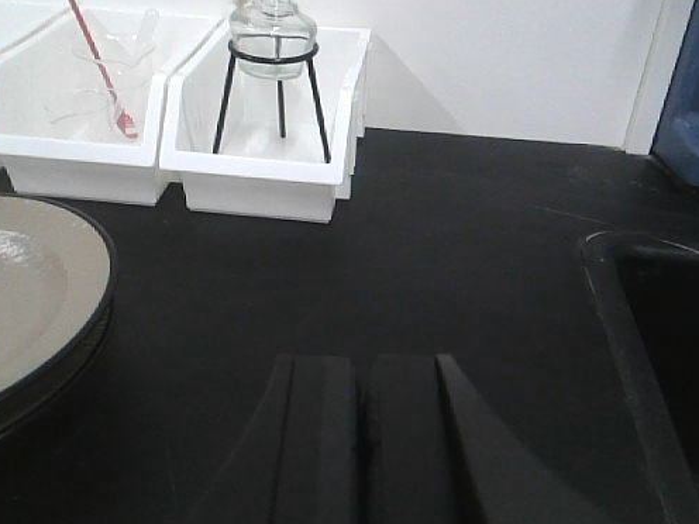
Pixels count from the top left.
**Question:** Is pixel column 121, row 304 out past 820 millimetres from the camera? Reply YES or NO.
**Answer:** NO

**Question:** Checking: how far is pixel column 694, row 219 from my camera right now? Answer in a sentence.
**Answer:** The z-distance from the camera to pixel column 694, row 219 is 645 millimetres.

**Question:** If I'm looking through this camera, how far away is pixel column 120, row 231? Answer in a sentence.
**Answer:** Pixel column 120, row 231 has a depth from the camera of 595 millimetres.

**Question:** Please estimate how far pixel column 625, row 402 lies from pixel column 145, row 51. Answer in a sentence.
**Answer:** The 3D distance between pixel column 625, row 402 and pixel column 145, row 51 comes to 573 millimetres.

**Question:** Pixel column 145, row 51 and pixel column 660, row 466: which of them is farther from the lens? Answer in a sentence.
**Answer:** Of the two, pixel column 145, row 51 and pixel column 660, row 466, the farther is pixel column 145, row 51.

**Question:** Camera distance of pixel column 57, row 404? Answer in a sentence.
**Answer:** From the lens, pixel column 57, row 404 is about 440 millimetres away.

